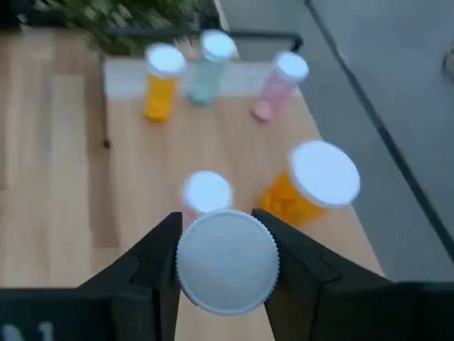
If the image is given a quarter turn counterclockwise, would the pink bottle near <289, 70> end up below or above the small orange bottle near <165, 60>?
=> Above
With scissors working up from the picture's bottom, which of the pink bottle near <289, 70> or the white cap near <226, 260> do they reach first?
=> The white cap
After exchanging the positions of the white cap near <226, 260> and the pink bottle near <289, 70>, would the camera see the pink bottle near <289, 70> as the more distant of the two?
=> No
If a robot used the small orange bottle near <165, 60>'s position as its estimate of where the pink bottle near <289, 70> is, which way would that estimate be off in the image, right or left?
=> Left
